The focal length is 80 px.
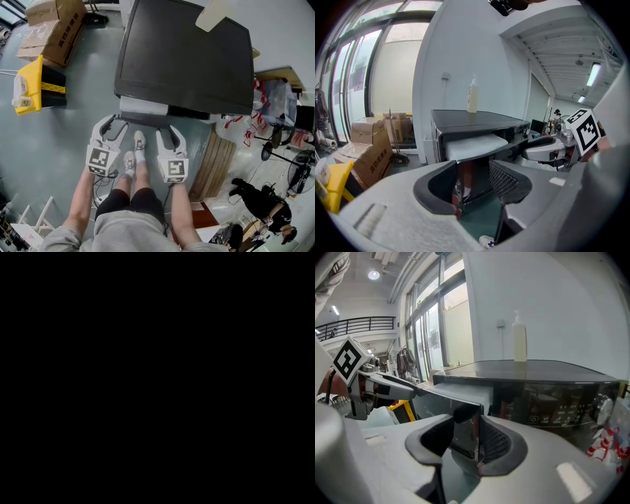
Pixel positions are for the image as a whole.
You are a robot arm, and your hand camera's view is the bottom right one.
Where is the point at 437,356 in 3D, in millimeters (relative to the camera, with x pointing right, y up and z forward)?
(-867, 542, 1926)

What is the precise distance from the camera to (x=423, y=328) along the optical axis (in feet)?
6.208

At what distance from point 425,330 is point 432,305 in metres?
0.726

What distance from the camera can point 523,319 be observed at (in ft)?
2.136

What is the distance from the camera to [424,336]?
1.965 metres

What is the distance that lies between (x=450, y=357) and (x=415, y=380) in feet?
6.182

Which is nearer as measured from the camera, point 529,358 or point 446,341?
point 529,358

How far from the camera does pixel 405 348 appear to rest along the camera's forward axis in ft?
7.172

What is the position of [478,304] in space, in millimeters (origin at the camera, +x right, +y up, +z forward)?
(86, 923, 822)

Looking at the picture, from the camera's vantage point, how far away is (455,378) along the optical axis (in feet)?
0.614

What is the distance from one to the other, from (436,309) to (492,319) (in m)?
1.695

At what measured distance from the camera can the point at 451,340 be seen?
1.569m

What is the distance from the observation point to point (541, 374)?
145 mm

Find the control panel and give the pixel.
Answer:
(554, 399)

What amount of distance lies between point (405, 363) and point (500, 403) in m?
3.192

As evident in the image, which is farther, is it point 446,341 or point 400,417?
point 446,341

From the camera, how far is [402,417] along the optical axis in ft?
2.181

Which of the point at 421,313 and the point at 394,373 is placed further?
the point at 394,373
